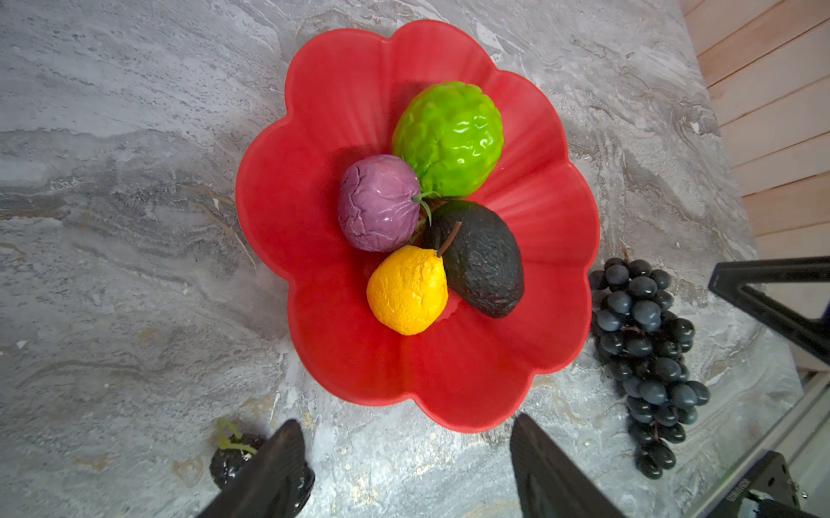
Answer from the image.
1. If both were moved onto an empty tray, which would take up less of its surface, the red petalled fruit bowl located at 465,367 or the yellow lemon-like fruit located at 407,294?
the yellow lemon-like fruit
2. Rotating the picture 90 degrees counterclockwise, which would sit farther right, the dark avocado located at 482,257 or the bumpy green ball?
the dark avocado
